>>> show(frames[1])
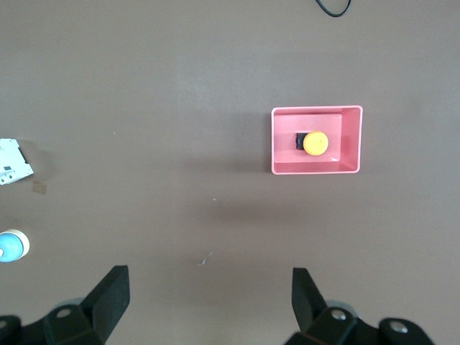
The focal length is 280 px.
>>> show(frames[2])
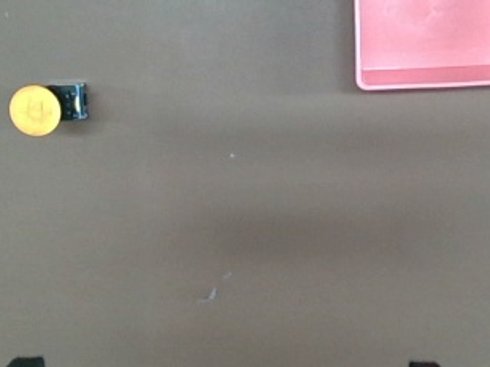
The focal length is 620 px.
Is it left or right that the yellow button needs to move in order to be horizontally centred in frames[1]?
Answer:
Left.
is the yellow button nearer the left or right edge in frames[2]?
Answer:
Left.
